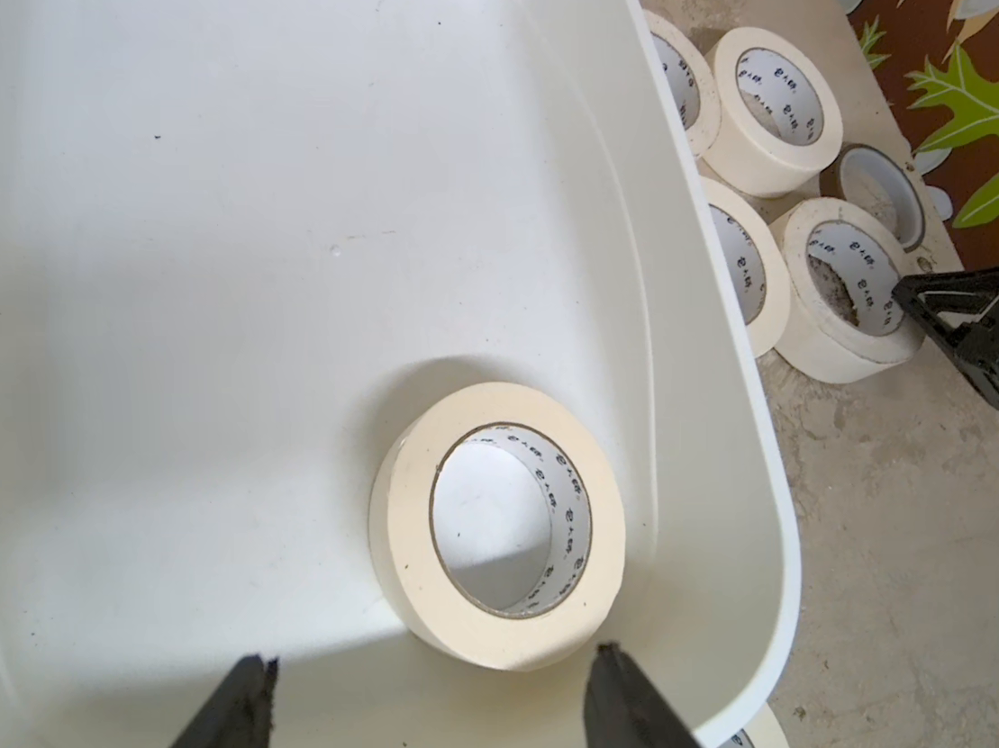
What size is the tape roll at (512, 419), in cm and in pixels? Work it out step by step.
Actual size: about 12.0 cm
Edges: (369, 526), (624, 526)
Size in pixels = 624 - 369 = 255 px
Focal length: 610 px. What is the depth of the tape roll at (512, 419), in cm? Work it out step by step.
Depth = focal length * actual size / size in pixels = 610 * 12.0 / 255 = 28.7 cm
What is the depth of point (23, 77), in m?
0.291
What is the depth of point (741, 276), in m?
0.397
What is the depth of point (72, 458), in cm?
25.4
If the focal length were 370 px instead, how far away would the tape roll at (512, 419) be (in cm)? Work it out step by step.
Depth = focal length * actual size / size in pixels = 370 * 12.0 / 255 = 17.4 cm
